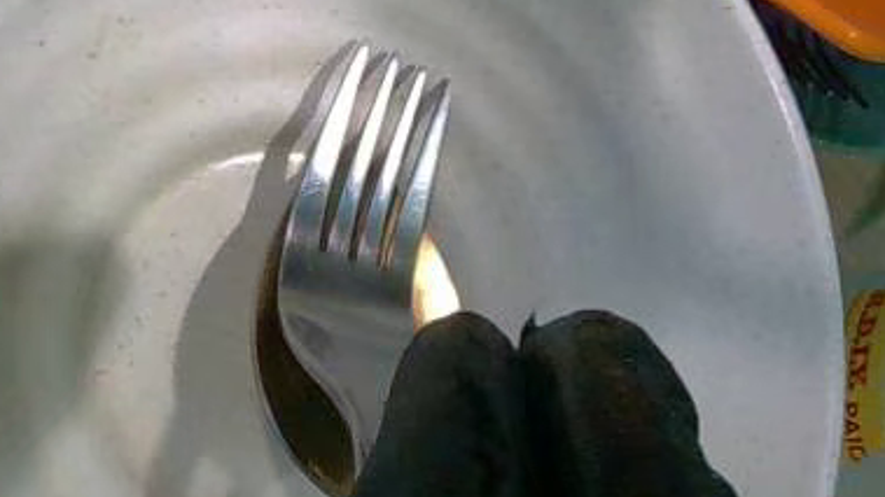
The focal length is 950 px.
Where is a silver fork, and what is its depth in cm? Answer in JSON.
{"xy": [360, 213], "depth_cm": 15.3}
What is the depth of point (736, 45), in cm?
15.3
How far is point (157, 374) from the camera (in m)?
0.148
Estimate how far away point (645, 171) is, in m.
0.165
